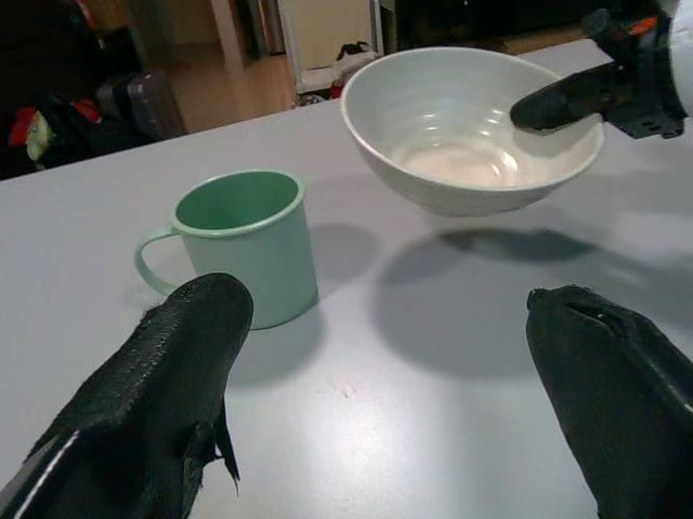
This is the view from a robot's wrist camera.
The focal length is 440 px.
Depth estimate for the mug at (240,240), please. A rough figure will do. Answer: Close to 25 centimetres.
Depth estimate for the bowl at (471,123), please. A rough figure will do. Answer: Close to 33 centimetres.
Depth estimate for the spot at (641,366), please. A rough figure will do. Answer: Close to 7 centimetres.
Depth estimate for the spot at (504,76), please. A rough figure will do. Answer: Close to 32 centimetres.
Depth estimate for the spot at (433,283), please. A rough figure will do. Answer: Close to 32 centimetres.
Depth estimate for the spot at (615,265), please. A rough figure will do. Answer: Close to 32 centimetres.
